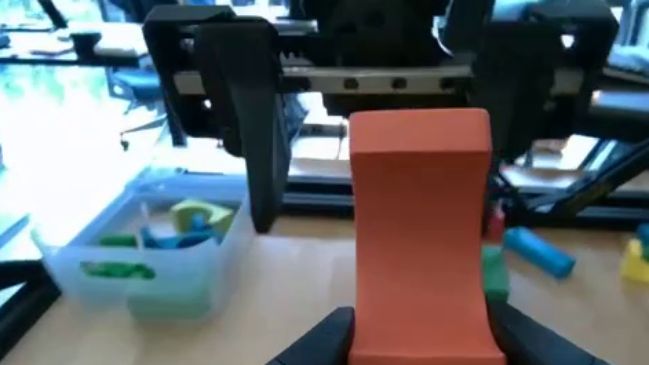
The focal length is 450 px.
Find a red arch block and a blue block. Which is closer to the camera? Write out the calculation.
Red arch block: at (427, 360), depth ~ 8.2 cm
Blue block: at (522, 241), depth ~ 47.3 cm
Comparison: 8.2 < 47.3
Closer: red arch block
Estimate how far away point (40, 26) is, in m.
1.868
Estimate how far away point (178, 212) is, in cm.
45.6
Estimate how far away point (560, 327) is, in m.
0.388
